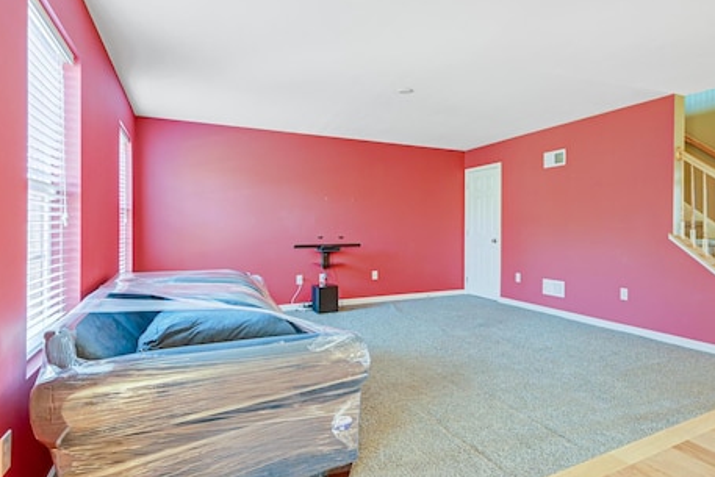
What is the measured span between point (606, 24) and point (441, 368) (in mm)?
2507

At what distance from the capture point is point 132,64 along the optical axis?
3421 mm

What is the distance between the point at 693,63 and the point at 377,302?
4.28m

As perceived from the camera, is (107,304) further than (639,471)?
Yes

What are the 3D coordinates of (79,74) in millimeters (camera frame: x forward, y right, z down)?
(2411, -1415, -847)

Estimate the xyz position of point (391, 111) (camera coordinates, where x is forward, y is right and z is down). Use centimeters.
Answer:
(443, 39, -133)

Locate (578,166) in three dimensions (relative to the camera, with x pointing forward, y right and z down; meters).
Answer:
(4.42, 2.49, -0.81)

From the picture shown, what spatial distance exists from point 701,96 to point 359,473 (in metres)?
4.90

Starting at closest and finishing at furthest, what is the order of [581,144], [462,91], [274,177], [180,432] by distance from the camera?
[180,432], [462,91], [581,144], [274,177]

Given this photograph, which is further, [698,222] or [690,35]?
[698,222]

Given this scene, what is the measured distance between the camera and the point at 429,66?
124 inches

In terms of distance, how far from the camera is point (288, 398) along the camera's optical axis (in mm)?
1577

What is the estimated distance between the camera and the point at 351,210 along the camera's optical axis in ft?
19.0

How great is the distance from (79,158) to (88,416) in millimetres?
1511

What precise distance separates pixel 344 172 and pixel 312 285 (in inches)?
61.8

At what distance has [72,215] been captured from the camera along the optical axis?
2.38 metres

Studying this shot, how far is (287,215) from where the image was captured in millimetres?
5509

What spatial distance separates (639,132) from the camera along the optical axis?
373cm

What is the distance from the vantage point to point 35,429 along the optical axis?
4.36 feet

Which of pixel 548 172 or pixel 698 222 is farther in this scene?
pixel 548 172

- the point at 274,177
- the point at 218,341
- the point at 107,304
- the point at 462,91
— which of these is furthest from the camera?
the point at 274,177

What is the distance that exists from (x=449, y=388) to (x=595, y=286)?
257 cm

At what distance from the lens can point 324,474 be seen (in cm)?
172
